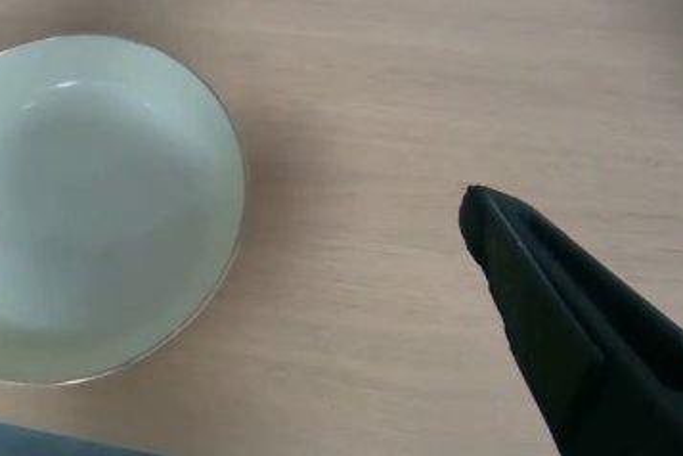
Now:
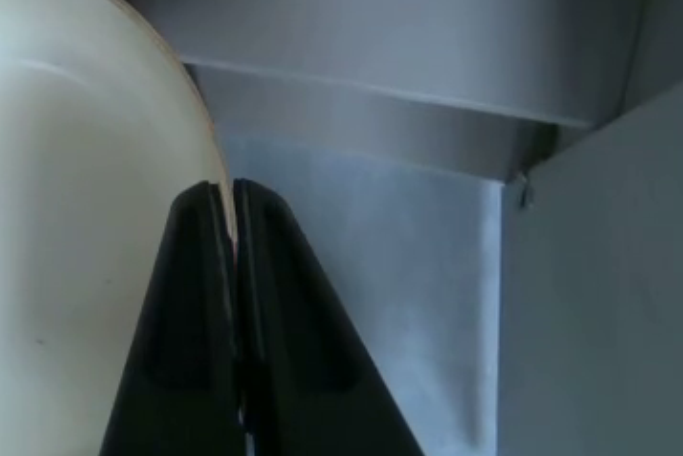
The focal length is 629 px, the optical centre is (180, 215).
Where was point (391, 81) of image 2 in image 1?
hidden
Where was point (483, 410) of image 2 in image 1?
out of view
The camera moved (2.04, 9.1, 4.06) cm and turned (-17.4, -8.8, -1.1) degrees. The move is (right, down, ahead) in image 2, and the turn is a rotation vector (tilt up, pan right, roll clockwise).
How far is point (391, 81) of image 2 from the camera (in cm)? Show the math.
Same point in image 1: hidden, so can't triangulate
Depth by eye ~ 50.6 cm
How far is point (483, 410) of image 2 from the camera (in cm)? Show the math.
Same point in image 1: out of view, so can't triangulate
Depth by eye ~ 82.5 cm
